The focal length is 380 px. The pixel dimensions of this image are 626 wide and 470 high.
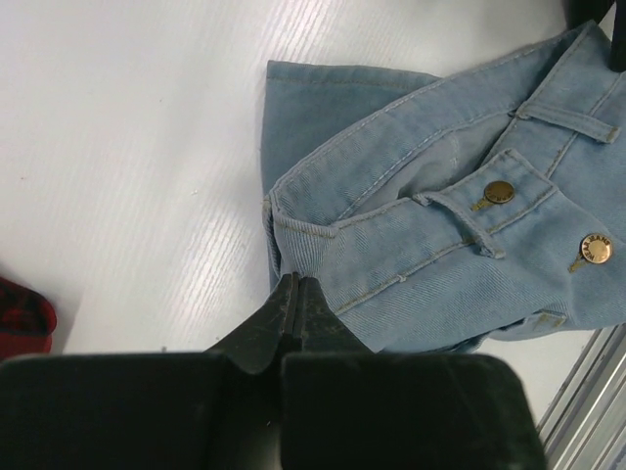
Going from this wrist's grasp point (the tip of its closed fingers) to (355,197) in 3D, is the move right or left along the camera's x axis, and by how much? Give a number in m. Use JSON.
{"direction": "right", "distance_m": 0.030}

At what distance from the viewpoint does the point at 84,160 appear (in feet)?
0.886

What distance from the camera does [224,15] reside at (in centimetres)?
26.1

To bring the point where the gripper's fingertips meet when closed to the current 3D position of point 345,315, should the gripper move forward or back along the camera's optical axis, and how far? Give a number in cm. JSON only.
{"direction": "forward", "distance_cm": 6.4}

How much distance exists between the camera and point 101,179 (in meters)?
0.274

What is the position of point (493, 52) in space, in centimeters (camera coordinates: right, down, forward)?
(13.5, -14.2, 28.7)

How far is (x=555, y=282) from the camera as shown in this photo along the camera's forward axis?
0.784 feet

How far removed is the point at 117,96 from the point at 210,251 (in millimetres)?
126

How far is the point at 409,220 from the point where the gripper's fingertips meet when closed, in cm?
11.1

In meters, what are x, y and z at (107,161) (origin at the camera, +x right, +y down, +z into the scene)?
(-0.149, -0.057, 0.272)

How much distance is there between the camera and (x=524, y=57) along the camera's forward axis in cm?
27.9

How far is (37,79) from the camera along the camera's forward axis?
0.842 feet

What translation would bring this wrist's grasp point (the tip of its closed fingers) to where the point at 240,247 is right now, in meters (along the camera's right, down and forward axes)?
(-0.053, -0.011, 0.147)

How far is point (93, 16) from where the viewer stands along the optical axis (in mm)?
253

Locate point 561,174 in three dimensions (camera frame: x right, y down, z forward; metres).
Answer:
(0.173, -0.046, 0.266)

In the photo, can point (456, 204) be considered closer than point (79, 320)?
Yes

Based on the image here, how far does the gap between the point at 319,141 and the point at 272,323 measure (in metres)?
0.204

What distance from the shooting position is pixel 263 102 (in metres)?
0.276

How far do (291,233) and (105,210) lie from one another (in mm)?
171

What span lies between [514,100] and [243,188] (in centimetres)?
21.1

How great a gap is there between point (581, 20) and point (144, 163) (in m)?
0.338

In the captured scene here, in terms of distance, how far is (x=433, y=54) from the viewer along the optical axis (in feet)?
0.925

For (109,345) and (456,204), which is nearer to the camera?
(456,204)

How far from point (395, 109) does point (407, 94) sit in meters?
0.030
